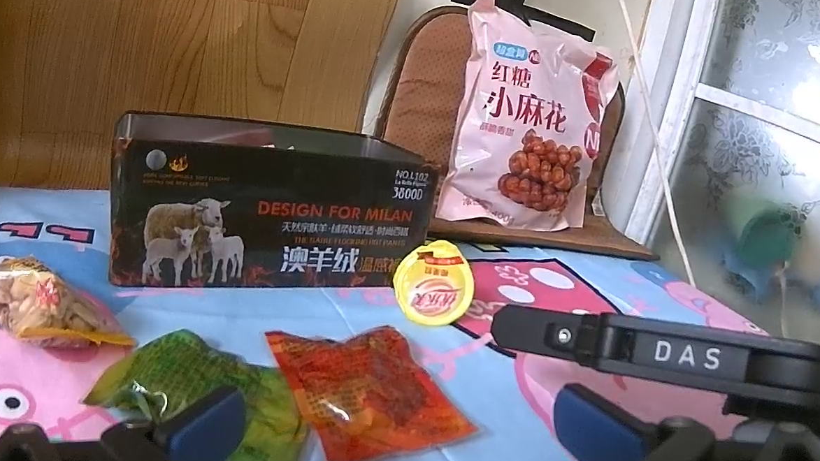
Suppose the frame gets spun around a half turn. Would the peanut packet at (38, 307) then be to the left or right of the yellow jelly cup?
right
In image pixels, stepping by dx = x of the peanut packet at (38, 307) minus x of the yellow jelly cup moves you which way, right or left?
left
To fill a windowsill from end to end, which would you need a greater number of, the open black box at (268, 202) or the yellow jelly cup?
the yellow jelly cup
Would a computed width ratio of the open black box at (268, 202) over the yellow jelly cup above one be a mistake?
no
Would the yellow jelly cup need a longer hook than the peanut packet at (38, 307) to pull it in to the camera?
yes
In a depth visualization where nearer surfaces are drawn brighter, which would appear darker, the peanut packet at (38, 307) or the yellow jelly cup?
the yellow jelly cup
